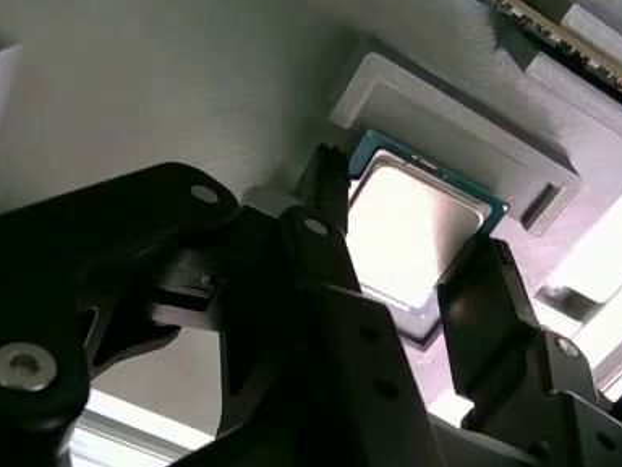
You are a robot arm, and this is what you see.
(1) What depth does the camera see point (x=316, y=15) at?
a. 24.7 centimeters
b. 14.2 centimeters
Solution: b
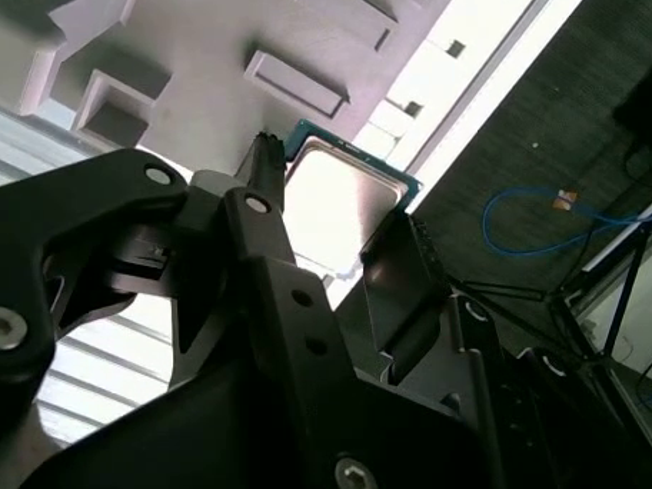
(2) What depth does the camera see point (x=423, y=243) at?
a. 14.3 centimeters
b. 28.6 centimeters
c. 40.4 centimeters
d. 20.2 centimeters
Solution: a
